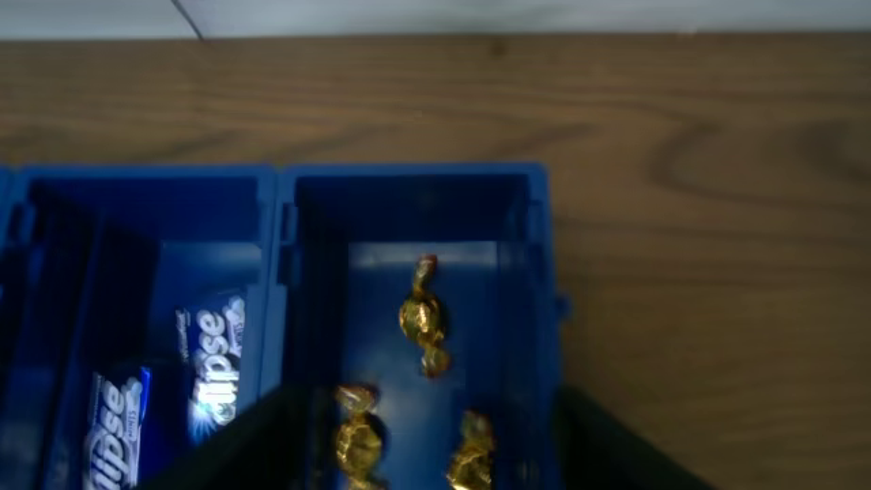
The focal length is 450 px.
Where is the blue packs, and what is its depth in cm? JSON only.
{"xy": [204, 368], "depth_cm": 20.4}
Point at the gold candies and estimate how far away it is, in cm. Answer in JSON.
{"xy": [423, 316], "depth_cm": 22.0}
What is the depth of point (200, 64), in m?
0.28
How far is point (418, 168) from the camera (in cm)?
16.8
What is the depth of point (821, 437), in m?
0.22
